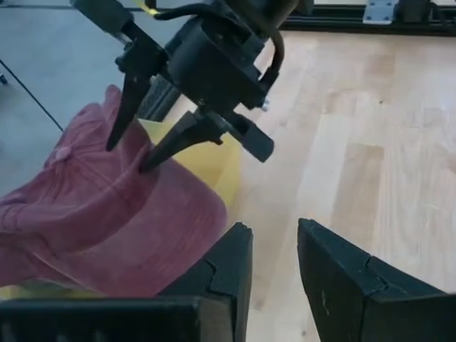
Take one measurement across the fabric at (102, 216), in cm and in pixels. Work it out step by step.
True span ~ 16.7 cm
Opposite edges: (27, 280), (169, 160)
Span in the image = sqrt((169 - 27)**2 + (280 - 160)**2) = 186 px
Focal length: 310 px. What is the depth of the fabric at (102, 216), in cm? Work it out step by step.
Depth = focal length * true span / span in the image = 310 * 16.7 / 186 = 27.8 cm
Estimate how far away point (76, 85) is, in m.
2.249
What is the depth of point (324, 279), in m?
0.079
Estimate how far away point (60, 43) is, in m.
2.718
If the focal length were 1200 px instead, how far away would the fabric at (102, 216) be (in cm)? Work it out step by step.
Depth = focal length * true span / span in the image = 1200 * 16.7 / 186 = 107.7 cm
